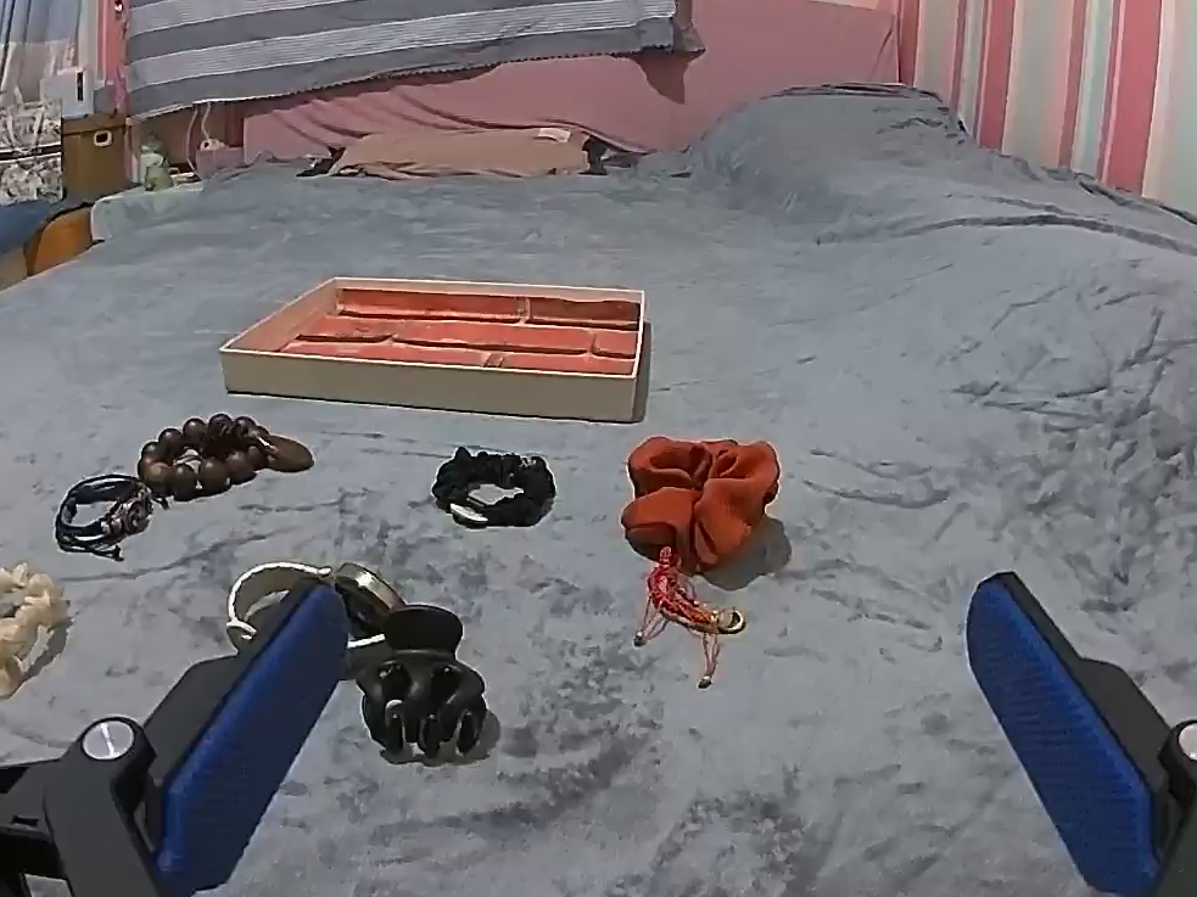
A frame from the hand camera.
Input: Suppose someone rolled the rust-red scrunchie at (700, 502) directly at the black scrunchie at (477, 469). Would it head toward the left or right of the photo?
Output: left
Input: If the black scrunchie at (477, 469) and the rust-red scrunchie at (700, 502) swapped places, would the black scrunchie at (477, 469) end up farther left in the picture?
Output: no
